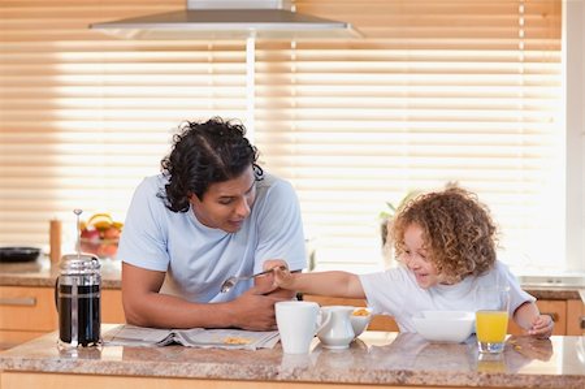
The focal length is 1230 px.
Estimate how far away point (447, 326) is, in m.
2.697
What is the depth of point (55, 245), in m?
4.715
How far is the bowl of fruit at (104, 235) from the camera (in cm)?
462.9
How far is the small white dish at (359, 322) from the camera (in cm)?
274.2
